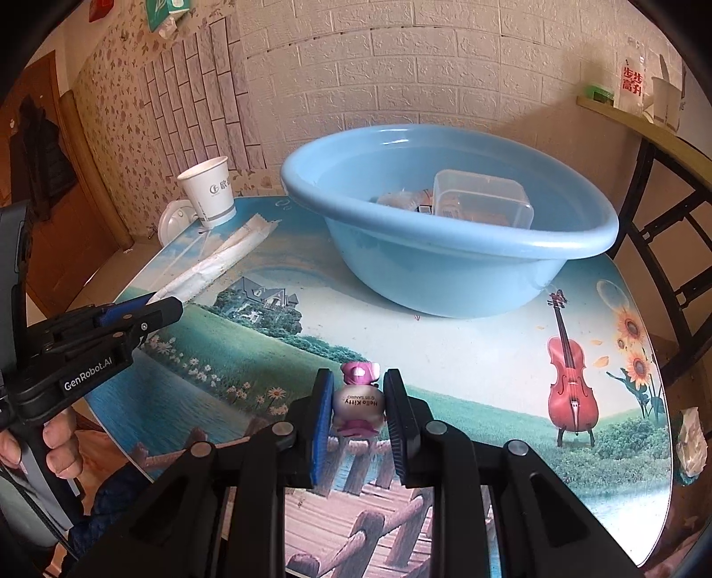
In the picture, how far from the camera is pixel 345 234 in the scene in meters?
0.155

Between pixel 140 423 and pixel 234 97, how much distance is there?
0.903m

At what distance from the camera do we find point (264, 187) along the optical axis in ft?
2.798

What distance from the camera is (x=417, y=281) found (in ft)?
0.488

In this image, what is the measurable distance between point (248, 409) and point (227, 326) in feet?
0.247

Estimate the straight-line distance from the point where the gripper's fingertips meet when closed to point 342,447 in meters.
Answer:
0.040

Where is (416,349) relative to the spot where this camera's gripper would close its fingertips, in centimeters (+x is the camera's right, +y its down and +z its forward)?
(3.7, -0.8, 4.0)

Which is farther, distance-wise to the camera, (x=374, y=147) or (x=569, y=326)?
(x=374, y=147)

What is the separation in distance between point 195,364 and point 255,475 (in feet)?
0.484

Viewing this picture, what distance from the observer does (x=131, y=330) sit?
11.6cm

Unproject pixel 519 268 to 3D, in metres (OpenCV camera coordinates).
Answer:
(0.082, -0.018, 0.119)

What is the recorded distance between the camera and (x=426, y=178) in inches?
10.82

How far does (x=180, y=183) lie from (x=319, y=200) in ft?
0.913

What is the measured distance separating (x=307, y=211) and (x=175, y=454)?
0.285 meters

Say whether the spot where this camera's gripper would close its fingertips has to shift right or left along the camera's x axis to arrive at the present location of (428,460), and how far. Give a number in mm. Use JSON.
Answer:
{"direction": "right", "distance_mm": 19}

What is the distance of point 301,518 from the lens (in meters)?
0.103

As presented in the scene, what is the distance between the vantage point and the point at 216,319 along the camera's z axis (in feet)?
0.658

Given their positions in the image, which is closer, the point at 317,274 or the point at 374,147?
the point at 317,274

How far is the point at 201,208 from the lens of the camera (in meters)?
0.295

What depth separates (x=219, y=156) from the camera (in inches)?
31.41

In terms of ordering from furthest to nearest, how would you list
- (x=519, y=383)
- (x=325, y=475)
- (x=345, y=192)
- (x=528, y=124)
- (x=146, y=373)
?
(x=528, y=124) > (x=345, y=192) > (x=146, y=373) > (x=519, y=383) > (x=325, y=475)

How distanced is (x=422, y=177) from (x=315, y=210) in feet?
0.678

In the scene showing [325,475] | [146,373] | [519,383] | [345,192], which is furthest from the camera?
[345,192]

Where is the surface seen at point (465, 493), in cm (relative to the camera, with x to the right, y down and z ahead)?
(2.6, 4.5, 5.0)

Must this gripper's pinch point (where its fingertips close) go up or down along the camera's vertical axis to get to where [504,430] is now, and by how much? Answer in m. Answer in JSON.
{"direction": "down", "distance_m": 0.034}

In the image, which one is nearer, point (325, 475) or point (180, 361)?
point (325, 475)

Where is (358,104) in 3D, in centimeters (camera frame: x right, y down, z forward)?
(0.3, -50.7, 55.0)
